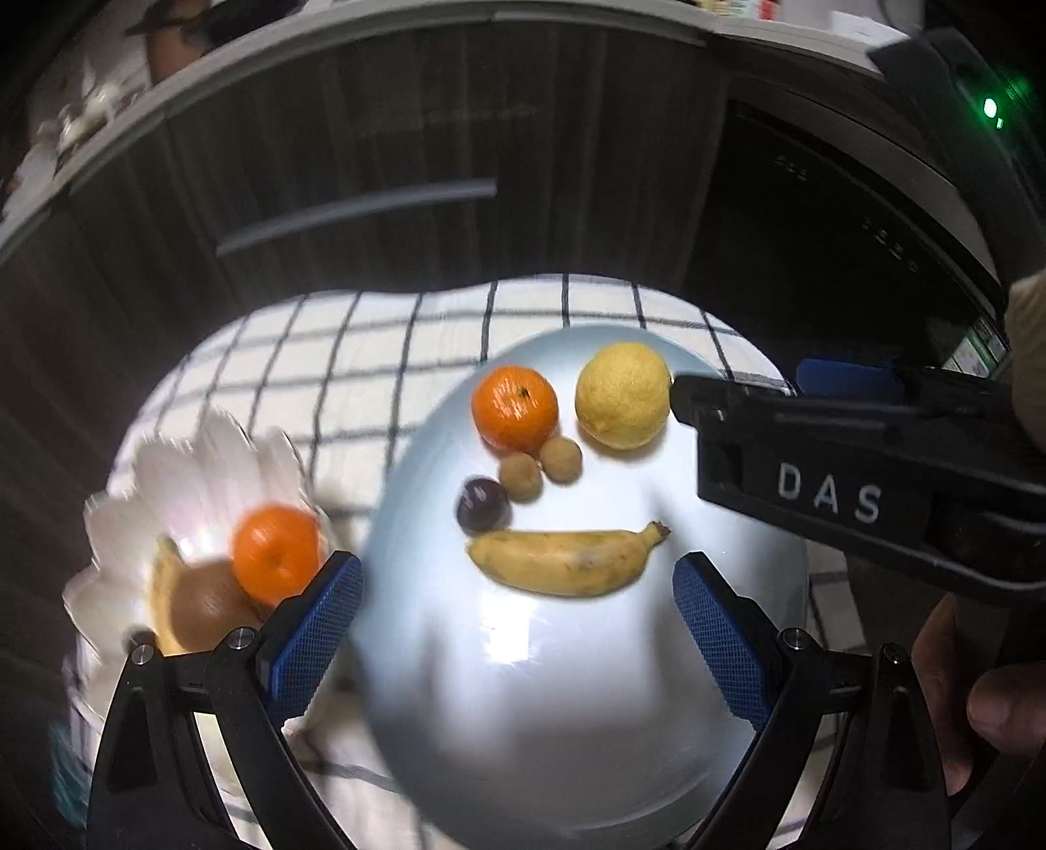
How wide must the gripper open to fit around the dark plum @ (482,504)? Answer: 2.6 cm
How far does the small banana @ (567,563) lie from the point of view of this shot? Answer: 17.2 cm
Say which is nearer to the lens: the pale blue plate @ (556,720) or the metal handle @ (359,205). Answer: The pale blue plate
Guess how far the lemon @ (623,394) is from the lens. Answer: 19.6 cm
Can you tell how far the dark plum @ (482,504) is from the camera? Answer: 19.1 cm
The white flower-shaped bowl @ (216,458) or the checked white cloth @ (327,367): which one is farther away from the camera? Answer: The checked white cloth
